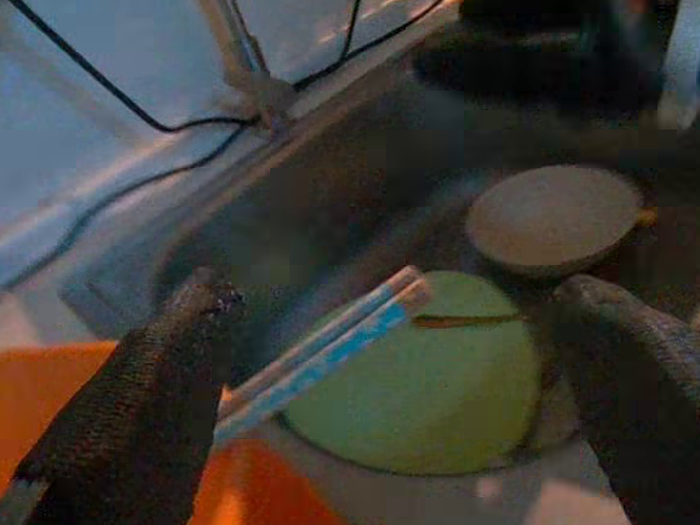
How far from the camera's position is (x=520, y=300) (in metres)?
0.446

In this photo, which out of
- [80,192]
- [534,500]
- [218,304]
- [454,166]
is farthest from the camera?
[454,166]

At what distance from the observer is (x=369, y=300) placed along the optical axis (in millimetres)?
126

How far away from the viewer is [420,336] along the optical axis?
0.439 metres

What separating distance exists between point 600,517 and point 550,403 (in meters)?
0.217

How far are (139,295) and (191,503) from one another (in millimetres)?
298

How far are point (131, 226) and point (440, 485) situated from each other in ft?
1.147

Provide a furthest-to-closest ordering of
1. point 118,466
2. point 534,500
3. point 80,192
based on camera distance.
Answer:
point 80,192 > point 534,500 > point 118,466

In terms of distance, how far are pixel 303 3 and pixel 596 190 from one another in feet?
1.219

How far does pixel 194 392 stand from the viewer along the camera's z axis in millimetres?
79

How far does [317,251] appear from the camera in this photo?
0.508m

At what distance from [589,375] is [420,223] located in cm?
48.0

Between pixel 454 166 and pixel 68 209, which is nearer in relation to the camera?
pixel 68 209

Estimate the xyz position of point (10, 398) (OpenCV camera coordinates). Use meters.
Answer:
(-0.144, 0.058, 0.212)

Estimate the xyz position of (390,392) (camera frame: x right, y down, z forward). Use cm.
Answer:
(3.3, 10.5, 40.2)

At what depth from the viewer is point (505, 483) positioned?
0.589ft

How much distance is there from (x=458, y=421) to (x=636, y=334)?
31.4 centimetres

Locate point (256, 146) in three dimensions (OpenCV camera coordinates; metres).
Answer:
(-0.091, -0.112, 0.486)

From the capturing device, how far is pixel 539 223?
19.65 inches

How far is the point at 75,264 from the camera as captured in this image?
40.9cm

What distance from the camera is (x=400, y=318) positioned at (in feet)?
0.403

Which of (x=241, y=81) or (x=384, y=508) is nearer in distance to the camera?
(x=384, y=508)

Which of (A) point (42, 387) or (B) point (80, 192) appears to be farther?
(B) point (80, 192)
